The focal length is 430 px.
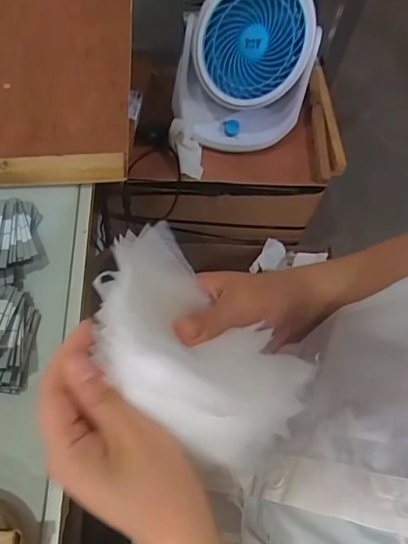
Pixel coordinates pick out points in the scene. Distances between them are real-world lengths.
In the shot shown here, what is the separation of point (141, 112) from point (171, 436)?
837 millimetres

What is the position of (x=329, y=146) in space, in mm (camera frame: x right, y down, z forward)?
(233, -231, 991)

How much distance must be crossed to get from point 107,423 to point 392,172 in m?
1.896

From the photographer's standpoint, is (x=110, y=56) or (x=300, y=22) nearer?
(x=110, y=56)

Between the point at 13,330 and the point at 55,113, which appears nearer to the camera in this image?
the point at 13,330

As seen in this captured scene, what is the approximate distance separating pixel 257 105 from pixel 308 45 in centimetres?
10.8

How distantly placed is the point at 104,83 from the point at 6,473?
432mm

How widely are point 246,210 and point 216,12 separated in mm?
366

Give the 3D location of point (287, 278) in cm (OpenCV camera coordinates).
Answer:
(5.6, 1.0, 33.1)

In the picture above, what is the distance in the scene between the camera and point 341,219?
1.875 metres

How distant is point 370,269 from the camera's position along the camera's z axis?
0.359 metres

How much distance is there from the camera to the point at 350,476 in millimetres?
213

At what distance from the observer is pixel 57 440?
196mm

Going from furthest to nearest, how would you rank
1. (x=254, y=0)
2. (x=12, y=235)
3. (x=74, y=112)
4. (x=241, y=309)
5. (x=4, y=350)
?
(x=254, y=0)
(x=74, y=112)
(x=12, y=235)
(x=4, y=350)
(x=241, y=309)

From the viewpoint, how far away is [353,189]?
1883mm

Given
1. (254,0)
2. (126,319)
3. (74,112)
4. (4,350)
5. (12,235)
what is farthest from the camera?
(254,0)

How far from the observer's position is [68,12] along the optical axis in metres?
0.599

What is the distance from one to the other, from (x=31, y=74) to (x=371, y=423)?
20.57 inches

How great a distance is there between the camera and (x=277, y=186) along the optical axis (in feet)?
3.170

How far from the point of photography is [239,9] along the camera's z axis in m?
0.794

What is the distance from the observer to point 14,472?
0.295m

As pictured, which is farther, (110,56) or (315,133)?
(315,133)

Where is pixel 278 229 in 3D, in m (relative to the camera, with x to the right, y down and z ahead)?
(0.157, -0.080, 1.072)
